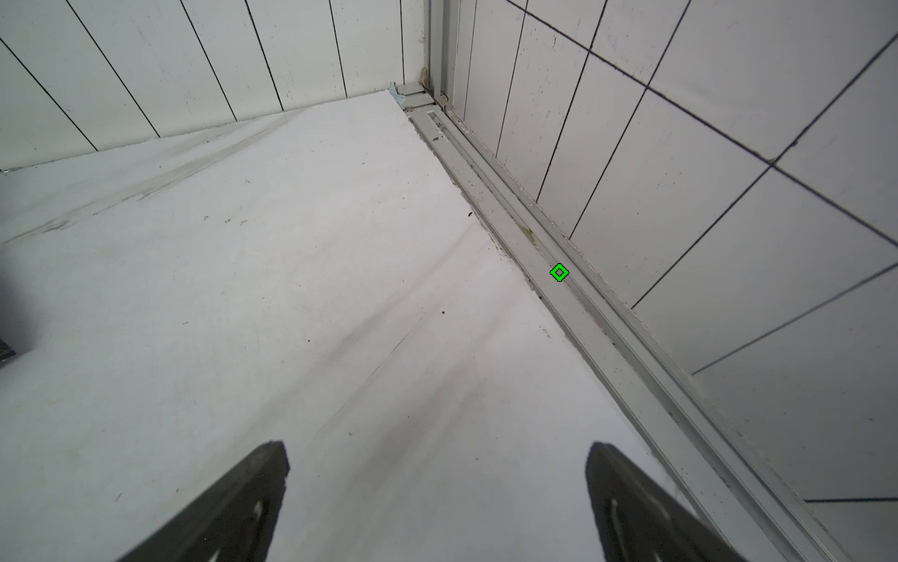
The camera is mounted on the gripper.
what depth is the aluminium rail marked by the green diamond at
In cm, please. 26.6 centimetres.
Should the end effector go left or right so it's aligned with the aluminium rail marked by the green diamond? Right.
